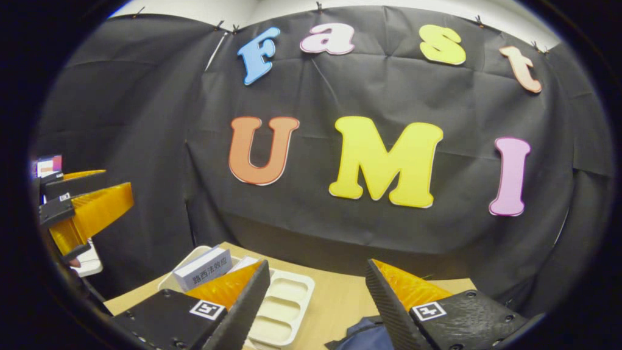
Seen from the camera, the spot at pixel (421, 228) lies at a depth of 55 cm.
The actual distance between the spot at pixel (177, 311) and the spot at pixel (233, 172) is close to 83 cm.
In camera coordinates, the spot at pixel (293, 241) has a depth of 72 cm.
